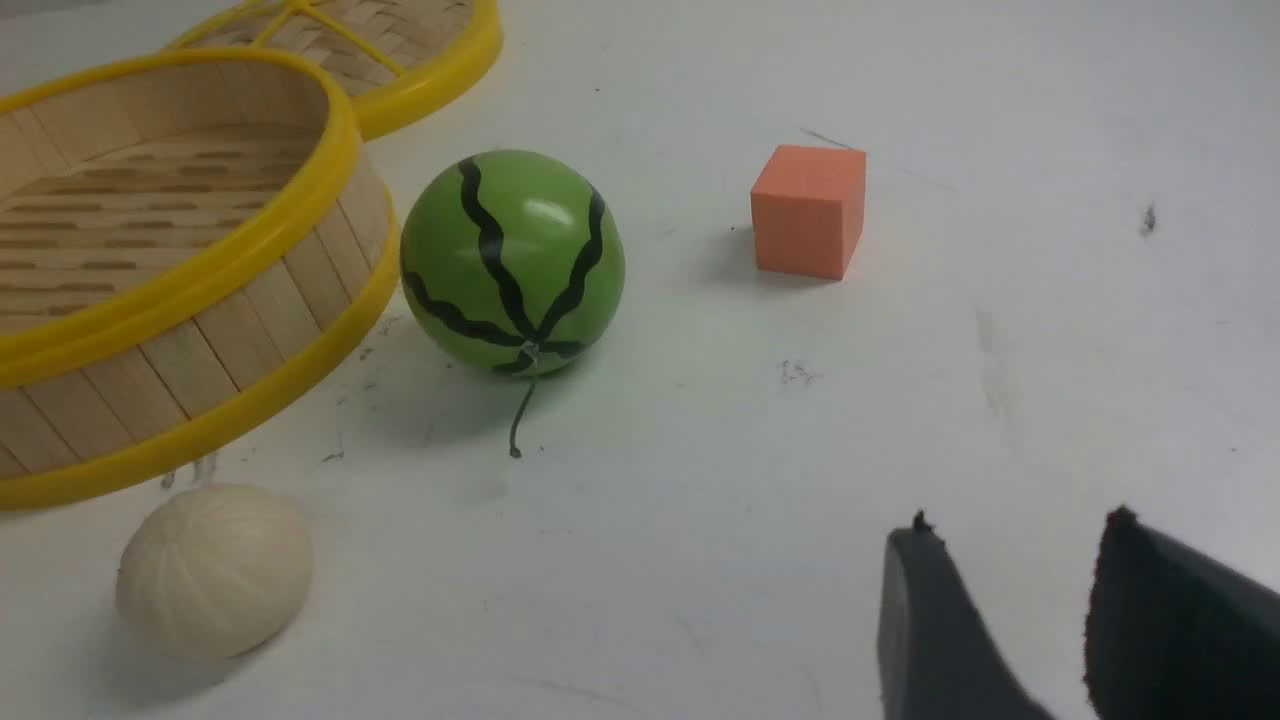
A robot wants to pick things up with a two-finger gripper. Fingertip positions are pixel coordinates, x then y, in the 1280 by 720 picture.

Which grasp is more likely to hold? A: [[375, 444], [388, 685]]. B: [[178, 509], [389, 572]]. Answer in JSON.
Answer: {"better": "B", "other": "misses"}

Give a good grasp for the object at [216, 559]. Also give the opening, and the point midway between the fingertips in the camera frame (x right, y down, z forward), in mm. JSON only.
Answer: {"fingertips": [[82, 676], [373, 512]], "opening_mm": 89, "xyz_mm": [-125, 63, 269]}

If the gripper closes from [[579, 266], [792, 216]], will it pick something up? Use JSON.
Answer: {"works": false, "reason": "finger_hits_object"}

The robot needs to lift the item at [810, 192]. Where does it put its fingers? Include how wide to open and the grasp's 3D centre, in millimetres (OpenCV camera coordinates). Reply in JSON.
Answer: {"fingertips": [[742, 223], [887, 238]], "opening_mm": 58, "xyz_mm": [60, -57, 354]}

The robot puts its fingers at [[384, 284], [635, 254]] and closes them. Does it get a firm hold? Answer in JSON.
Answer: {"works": true}

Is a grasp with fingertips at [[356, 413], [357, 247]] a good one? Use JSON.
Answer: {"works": false, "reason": "misses"}

